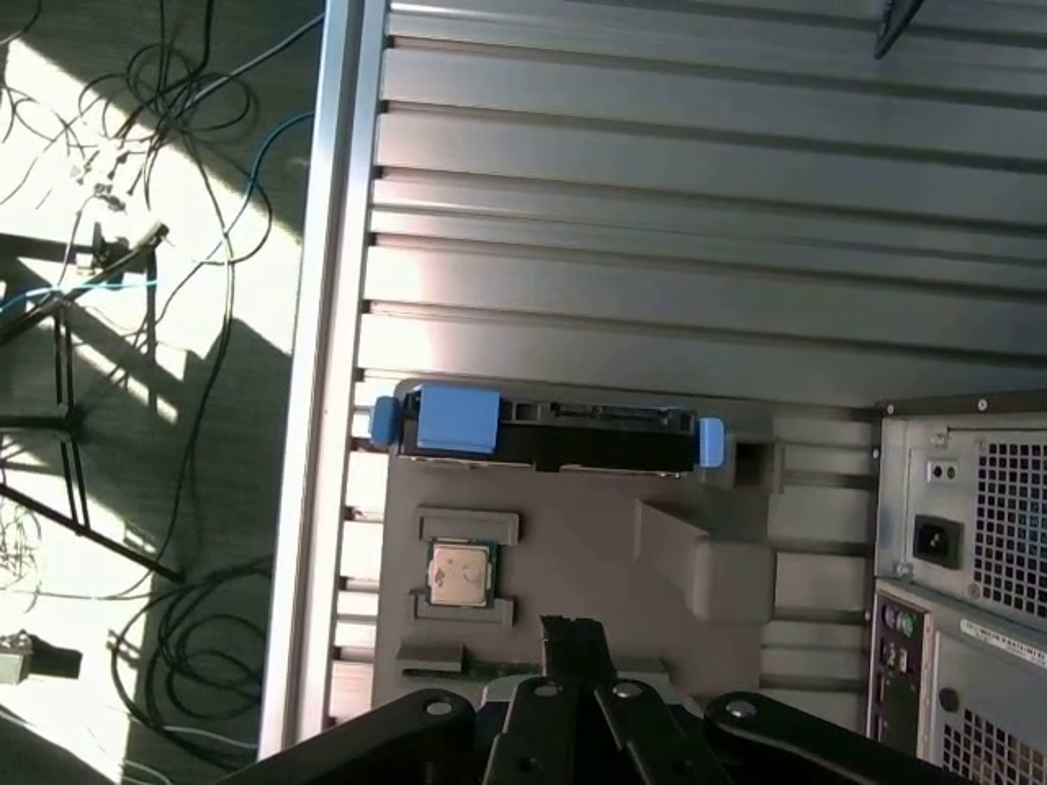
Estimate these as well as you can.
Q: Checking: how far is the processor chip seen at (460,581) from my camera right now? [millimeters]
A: 350 millimeters
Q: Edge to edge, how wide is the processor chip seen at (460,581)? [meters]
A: 0.034 meters
